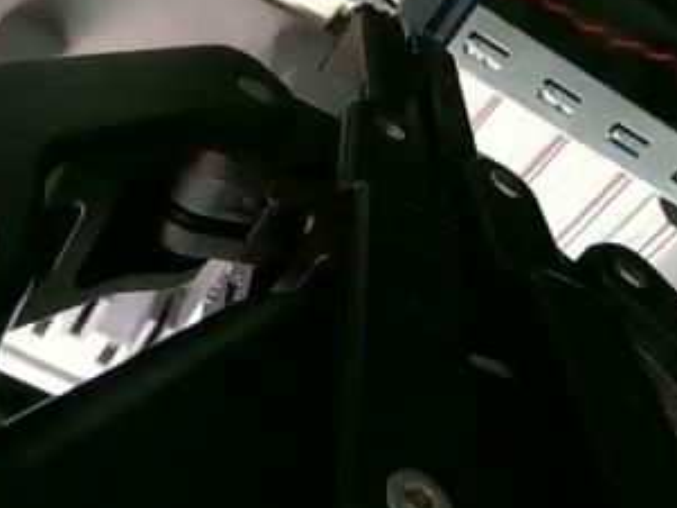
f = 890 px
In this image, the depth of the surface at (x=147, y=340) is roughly 46.7 cm.
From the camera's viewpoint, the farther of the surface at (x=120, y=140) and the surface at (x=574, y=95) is the surface at (x=574, y=95).
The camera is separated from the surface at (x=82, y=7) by 37.6 cm.
